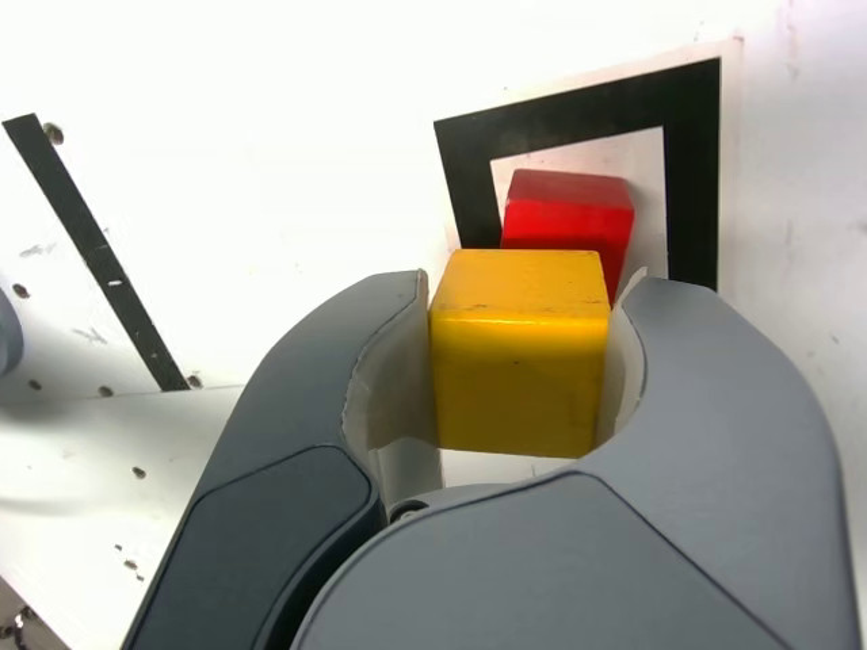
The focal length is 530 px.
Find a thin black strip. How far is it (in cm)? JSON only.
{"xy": [31, 142], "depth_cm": 23.4}
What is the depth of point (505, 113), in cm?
19.0
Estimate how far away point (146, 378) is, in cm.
29.6
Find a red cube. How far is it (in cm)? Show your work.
Location: (561, 210)
Endpoints: (506, 213), (627, 242)
Size in pixels = √((627 - 506)² + (242 - 213)²) = 124 px
Actual size ≈ 3.9 cm
Depth = focal length × actual size / size in pixels = 530 × 3.9 / 124 = 16.7 cm
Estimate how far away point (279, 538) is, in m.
0.064
